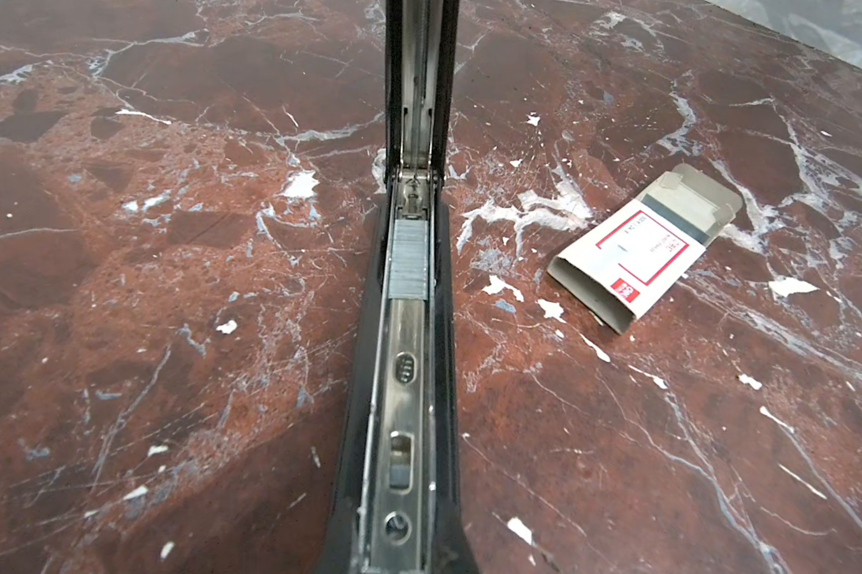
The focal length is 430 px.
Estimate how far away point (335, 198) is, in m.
0.201
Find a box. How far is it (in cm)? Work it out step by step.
Pixel: (620, 265)
Opposite edges: (619, 210), (683, 272)
Size in pixels = √((683 − 619)² + (272 − 210)²) = 89 px
Real size ≈ 3.9 cm
Distance from the camera = focal length × real size ÷ size in pixels = 430 × 3.9 ÷ 89 = 18.8 cm
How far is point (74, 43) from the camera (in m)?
0.249
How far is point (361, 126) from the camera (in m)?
0.240
